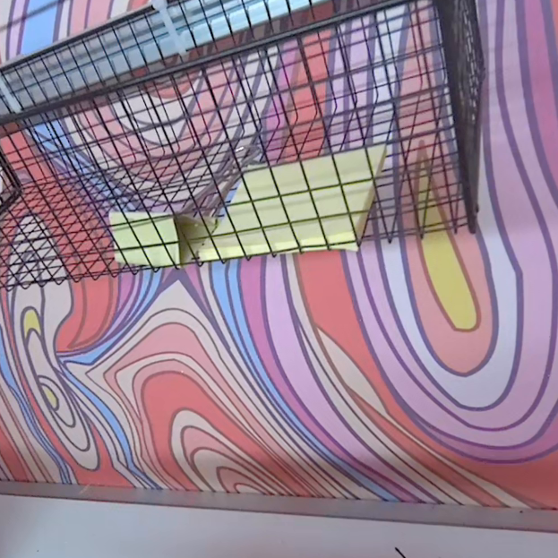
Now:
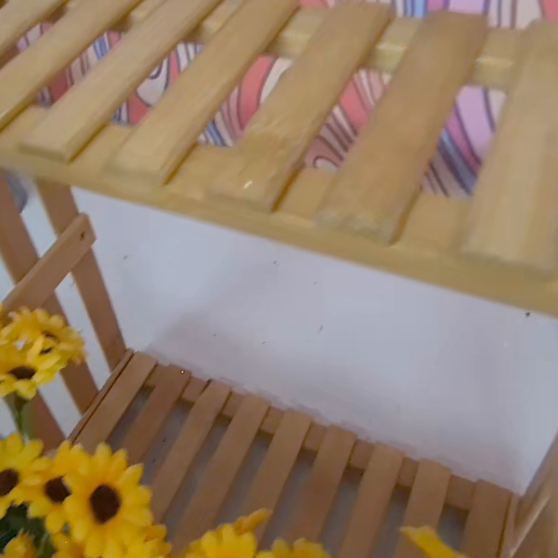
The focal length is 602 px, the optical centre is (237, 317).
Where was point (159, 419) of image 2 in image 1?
out of view
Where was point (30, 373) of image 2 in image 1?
out of view
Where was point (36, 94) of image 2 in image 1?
out of view
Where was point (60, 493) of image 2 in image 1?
out of view
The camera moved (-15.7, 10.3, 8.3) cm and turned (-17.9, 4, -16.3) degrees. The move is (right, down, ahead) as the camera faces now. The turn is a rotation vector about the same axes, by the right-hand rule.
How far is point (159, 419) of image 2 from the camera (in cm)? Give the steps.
In image 1: out of view, so can't triangulate
Estimated depth ≈ 42.6 cm
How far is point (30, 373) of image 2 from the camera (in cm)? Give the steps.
In image 1: out of view, so can't triangulate
Estimated depth ≈ 24.9 cm
